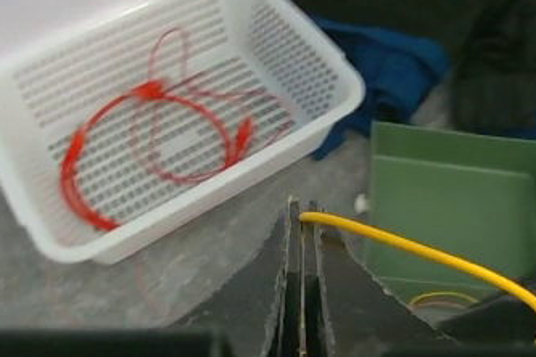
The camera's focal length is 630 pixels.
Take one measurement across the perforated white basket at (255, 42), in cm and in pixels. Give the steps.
True size ≈ 35.3 cm
Edge pixels: (4, 192), (309, 22)
Size in pixels = sqrt((309 - 4)^2 + (192 - 22)^2) = 349 px
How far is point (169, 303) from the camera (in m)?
0.620
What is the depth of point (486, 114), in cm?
73.1
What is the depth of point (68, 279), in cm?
63.0
